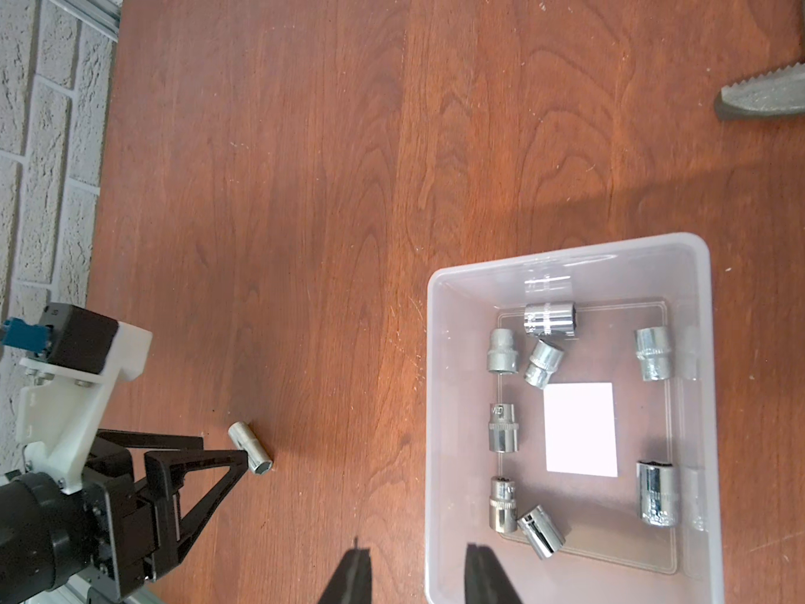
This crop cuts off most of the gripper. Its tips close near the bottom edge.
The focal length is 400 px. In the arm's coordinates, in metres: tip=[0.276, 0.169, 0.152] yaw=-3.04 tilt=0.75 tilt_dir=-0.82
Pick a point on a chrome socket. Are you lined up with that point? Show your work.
Chrome socket: pixel (547, 357)
Where the gripper would land, going straight down: (551, 471)
Offset right in the image ≈ 0.002 m
Offset up in the image ≈ 0.058 m
Image right, in the arm's axes = (cos(yaw), sin(yaw)) = (cos(-3.04), sin(-3.04)) = (-0.995, -0.101)
Image up, in the arm's axes = (-sin(yaw), cos(yaw)) = (0.101, -0.995)
Move = offset right · image right + offset up · image up = 0.002 · (-0.995, -0.101) + 0.058 · (0.101, -0.995) = (0.004, -0.058) m
Target = tip + move = (0.276, 0.169) + (0.004, -0.058) = (0.280, 0.111) m
Distance to move = √(0.004² + (-0.058)²) = 0.058 m
Lined up (within 0.02 m)? 0.058 ≥ 0.02, so no
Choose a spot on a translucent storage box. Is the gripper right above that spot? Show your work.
Translucent storage box: pixel (622, 600)
Where the gripper would land, going straight down: (551, 471)
Offset right in the image ≈ 0.033 m
Offset up in the image ≈ -0.055 m
Image right, in the arm's axes = (cos(yaw), sin(yaw)) = (cos(-3.04), sin(-3.04)) = (-0.995, -0.101)
Image up, in the arm's axes = (-sin(yaw), cos(yaw)) = (0.101, -0.995)
Move = offset right · image right + offset up · image up = 0.033 · (-0.995, -0.101) + (-0.055) · (0.101, -0.995) = (-0.038, 0.051) m
Target = tip + move = (0.276, 0.169) + (-0.038, 0.051) = (0.238, 0.220) m
Distance to move = √((-0.038)² + 0.051²) = 0.064 m
Lined up (within 0.02 m)? 0.064 ≥ 0.02, so no
